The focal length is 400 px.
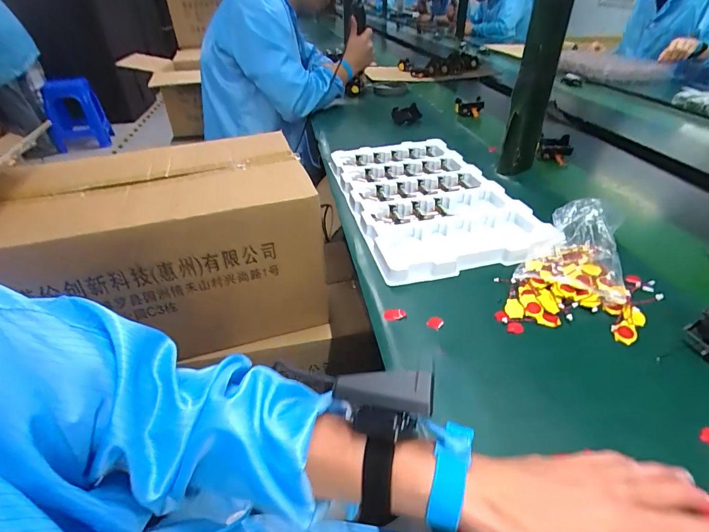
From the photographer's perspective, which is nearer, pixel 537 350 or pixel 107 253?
pixel 537 350

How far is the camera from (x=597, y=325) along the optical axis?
16.54 inches

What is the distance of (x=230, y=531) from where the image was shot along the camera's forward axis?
0.365 meters

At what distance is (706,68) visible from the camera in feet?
4.344

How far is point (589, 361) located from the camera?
1.262 ft

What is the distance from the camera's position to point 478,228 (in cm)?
59.0

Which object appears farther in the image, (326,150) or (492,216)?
(326,150)

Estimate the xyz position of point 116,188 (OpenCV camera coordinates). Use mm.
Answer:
(-384, -125, 642)

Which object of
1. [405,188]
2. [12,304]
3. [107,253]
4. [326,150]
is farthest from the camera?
[326,150]

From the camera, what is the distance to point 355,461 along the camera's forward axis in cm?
27.1

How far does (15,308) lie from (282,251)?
1.263 feet

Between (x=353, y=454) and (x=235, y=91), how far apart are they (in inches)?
50.39

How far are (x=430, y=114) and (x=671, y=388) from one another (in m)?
0.817

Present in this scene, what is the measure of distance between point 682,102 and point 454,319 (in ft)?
3.468

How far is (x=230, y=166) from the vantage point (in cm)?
70.4

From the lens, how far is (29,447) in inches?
8.36

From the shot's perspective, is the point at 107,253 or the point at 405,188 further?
the point at 405,188

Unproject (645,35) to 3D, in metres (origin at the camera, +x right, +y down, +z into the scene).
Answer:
(1.040, -0.826, 1.424)

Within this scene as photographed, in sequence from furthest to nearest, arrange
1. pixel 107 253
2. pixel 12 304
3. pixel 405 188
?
pixel 405 188
pixel 107 253
pixel 12 304

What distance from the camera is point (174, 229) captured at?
550mm

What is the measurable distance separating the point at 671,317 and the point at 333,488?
37.8 centimetres

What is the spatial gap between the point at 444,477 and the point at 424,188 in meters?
0.503

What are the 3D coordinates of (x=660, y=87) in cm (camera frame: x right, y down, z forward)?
(100.6, -58.8, 130.9)
